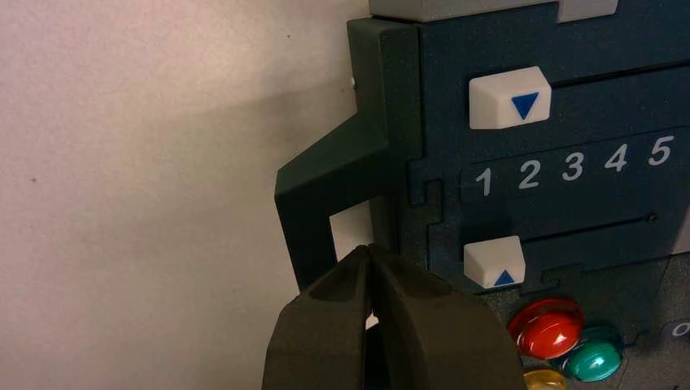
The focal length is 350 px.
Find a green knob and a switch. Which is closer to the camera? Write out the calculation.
Green knob: at (592, 365), depth ≈ 15.1 cm
Switch: at (511, 93), depth ≈ 9.3 cm
Depths: 9.3 < 15.1
Closer: switch
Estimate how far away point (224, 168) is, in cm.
18.6
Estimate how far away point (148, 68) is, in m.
0.158
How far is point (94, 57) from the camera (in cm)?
15.3
